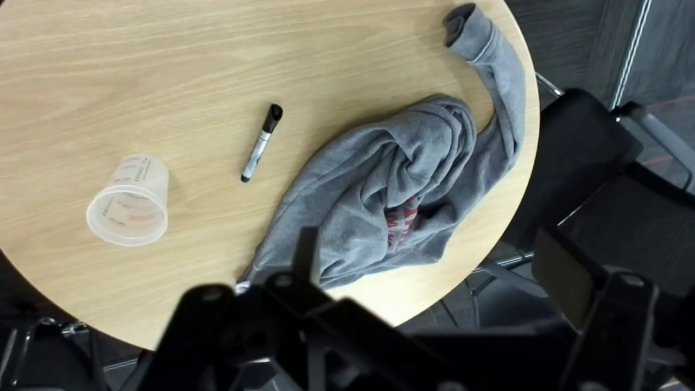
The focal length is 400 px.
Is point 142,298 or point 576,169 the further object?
point 576,169

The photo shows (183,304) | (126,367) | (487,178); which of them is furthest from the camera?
(126,367)

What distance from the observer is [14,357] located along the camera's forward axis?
4.268ft

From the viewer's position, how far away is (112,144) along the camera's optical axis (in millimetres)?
562

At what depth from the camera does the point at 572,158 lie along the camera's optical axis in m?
1.171

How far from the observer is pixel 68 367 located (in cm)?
142.7

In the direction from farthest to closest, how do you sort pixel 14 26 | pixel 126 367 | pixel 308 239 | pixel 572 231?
pixel 126 367 > pixel 572 231 > pixel 14 26 > pixel 308 239

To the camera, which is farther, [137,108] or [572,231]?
[572,231]

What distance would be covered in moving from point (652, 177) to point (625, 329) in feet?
4.657

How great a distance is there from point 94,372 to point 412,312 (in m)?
1.263

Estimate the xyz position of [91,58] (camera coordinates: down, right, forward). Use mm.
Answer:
(-171, -321, 495)

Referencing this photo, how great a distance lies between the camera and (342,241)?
2.326 feet

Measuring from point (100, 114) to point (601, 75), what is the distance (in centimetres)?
183.9

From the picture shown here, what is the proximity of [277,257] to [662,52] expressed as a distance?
6.061 ft

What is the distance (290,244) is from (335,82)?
0.991 feet

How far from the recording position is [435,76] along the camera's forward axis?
0.613 m

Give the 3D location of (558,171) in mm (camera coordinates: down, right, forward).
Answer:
(-74, 620, 1189)

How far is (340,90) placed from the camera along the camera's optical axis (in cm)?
59.1

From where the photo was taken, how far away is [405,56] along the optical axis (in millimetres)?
583

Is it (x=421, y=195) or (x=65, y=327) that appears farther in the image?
(x=65, y=327)

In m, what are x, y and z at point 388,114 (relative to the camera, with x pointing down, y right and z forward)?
(-0.131, 0.060, 0.635)

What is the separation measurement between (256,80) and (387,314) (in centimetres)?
65.2

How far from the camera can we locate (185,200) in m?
0.645
